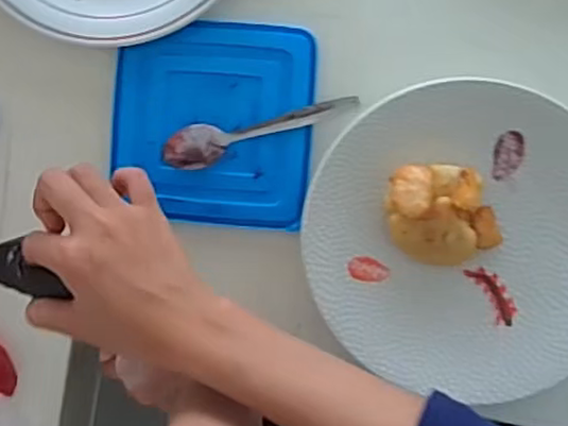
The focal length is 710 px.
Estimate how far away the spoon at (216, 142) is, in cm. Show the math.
Edges: (163, 160), (355, 96)
Actual size across the line of sight ≈ 13.6 cm
Apparent size = sqrt((355 - 163)^2 + (160 - 96)^2) = 202 px
Distance = focal length * actual size / apparent size = 710 * 13.6 / 202 = 47.8 cm
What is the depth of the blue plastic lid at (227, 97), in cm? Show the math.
Edges: (214, 21), (214, 225)
Actual size across the line of sight ≈ 14.0 cm
Apparent size = 225 - 21 = 204 px
Distance = focal length * actual size / apparent size = 710 * 14.0 / 204 = 48.7 cm
